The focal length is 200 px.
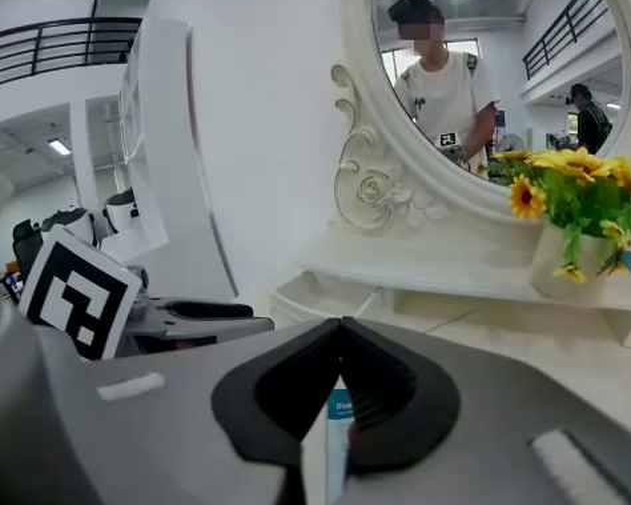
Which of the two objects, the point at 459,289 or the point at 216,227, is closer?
the point at 459,289

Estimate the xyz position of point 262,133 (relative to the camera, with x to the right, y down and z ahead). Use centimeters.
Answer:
(-17.5, -36.6, 55.9)

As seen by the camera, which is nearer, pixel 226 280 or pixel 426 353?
pixel 426 353

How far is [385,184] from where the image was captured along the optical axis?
0.308 meters

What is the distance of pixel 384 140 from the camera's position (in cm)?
28.1

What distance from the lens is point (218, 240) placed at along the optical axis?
1.124m

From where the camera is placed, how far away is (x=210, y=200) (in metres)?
0.995

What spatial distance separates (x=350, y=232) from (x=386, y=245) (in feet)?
0.275

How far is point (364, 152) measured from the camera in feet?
1.037

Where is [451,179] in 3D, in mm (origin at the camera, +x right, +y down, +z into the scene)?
(201, -103, 241)

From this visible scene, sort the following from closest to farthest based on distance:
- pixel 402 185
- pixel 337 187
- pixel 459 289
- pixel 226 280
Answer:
pixel 459 289 → pixel 402 185 → pixel 337 187 → pixel 226 280

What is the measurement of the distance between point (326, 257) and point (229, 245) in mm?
864

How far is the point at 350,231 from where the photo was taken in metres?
0.398

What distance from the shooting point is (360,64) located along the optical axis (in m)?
0.231

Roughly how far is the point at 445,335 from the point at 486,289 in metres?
0.097

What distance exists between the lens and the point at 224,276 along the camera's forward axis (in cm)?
120.6

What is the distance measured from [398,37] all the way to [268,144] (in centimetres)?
46.6

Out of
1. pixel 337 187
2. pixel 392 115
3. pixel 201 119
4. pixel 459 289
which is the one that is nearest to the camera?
pixel 459 289

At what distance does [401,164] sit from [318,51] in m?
0.346

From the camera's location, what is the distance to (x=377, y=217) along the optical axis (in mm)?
352

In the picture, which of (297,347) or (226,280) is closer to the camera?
(297,347)

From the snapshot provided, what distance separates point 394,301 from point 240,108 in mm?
748

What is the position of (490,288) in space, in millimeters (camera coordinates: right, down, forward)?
(209, 52, 193)
